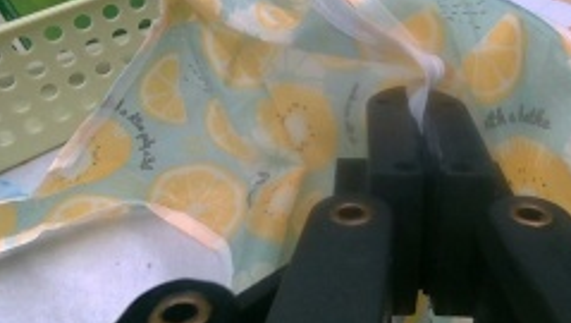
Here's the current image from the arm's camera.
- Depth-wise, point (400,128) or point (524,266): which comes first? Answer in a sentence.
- In this photo, of point (400,128) and point (524,266), the one closer to the camera is point (524,266).
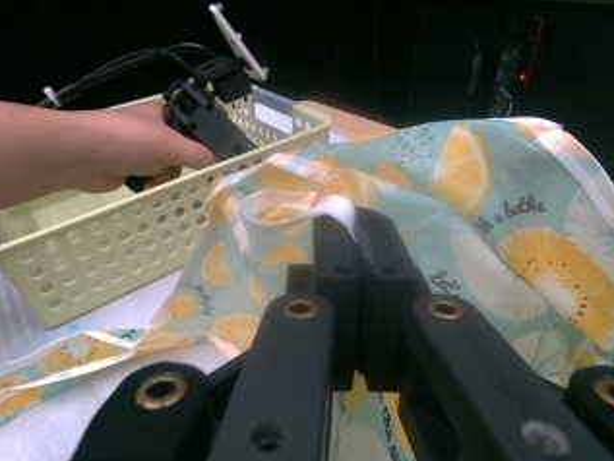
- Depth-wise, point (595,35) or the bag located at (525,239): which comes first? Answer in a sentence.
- In this photo, of point (595,35) and the bag located at (525,239), the one closer to the camera is the bag located at (525,239).
